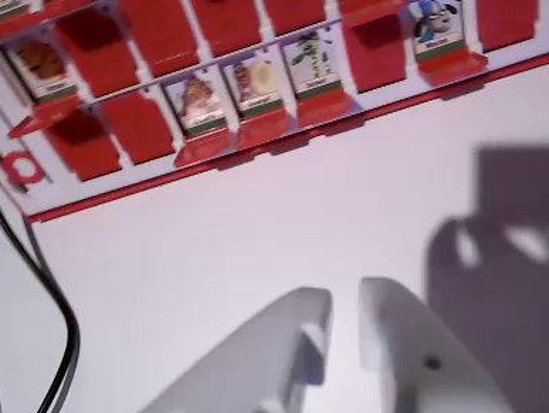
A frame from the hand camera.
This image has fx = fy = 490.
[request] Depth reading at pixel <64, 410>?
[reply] Approximately 10.9 inches
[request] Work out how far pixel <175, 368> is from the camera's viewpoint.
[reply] Approximately 10.6 inches
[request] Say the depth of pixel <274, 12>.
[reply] Approximately 9.2 inches
